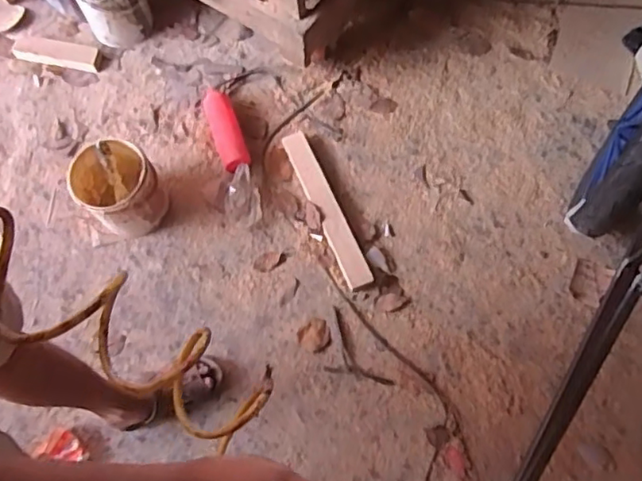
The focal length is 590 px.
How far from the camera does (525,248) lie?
58.16 inches

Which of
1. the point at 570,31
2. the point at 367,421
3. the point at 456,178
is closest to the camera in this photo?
the point at 367,421

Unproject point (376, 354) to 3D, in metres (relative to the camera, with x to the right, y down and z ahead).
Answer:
(0.128, 0.265, 1.371)

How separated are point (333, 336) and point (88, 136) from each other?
0.874m

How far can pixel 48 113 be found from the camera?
164.1cm

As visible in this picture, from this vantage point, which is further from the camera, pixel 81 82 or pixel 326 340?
pixel 81 82

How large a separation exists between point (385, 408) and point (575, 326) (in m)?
0.494

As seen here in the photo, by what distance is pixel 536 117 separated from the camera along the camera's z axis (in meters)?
1.611

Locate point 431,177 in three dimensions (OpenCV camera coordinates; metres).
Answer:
(0.288, -0.165, 1.542)

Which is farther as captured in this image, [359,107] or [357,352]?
[359,107]

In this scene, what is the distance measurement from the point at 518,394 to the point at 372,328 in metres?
0.360

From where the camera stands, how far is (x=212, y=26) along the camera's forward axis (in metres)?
1.733

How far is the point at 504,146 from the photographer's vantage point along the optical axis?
1.583 meters

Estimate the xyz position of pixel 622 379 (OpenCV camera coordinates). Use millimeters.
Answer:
(682, 315, 1333)

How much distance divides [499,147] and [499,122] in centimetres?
7.8

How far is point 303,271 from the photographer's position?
1464 millimetres

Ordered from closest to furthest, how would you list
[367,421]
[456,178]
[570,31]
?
[367,421] → [456,178] → [570,31]

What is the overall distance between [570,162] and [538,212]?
0.560 ft

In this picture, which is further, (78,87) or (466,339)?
(78,87)

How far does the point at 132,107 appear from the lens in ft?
5.300

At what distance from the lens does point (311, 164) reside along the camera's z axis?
1.554 meters

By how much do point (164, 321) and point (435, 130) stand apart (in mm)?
864

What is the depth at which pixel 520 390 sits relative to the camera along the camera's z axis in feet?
4.375
